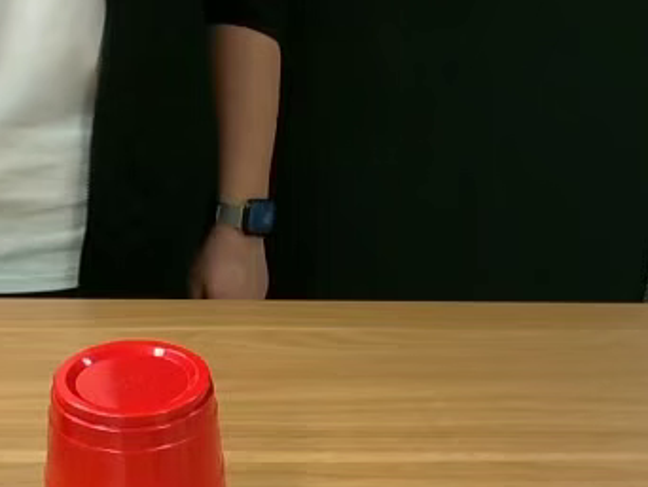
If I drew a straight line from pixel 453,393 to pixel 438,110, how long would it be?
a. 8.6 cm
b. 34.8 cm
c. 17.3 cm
b
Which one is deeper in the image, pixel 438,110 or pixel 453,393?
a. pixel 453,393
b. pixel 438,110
b
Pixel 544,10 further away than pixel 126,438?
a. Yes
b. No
a
